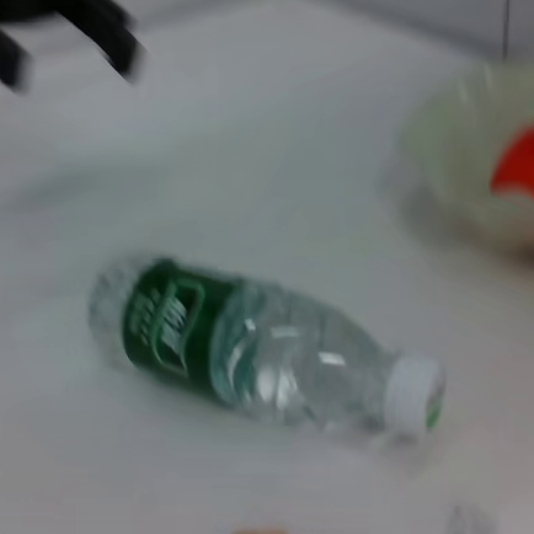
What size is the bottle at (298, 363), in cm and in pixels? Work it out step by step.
Real size ~ 18.4 cm
Edges: (96, 283), (437, 419)
Apparent size = sqrt((437 - 96)**2 + (419 - 283)**2) = 367 px
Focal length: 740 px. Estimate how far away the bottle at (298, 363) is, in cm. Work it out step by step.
Depth = focal length * real size / apparent size = 740 * 18.4 / 367 = 37.1 cm
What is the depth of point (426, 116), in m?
0.50
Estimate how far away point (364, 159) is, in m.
0.58
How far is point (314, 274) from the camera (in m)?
0.46
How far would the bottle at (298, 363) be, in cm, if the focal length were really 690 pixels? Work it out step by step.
Depth = focal length * real size / apparent size = 690 * 18.4 / 367 = 34.6 cm
